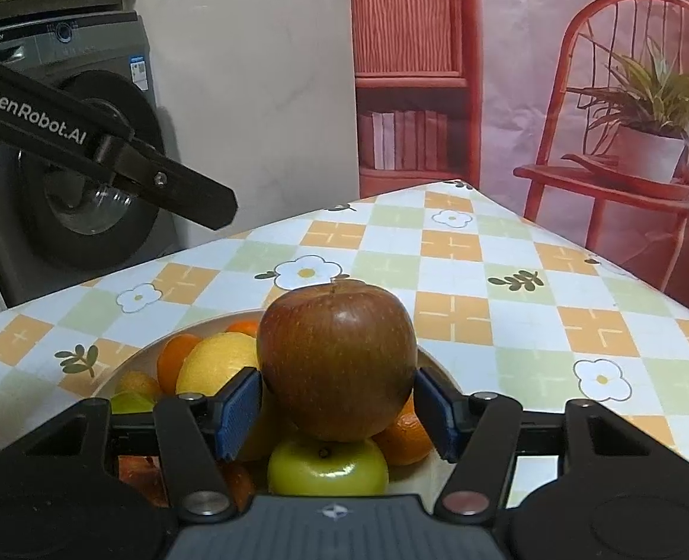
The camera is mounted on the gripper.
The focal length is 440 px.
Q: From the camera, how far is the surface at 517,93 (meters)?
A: Around 0.62 m.
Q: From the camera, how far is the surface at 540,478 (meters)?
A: Around 0.18 m.
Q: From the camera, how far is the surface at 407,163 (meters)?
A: Around 0.72 m.
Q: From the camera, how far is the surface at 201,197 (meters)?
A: Around 0.15 m.
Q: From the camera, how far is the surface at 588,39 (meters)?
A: Around 0.54 m.
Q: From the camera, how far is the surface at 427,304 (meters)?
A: Around 0.31 m.
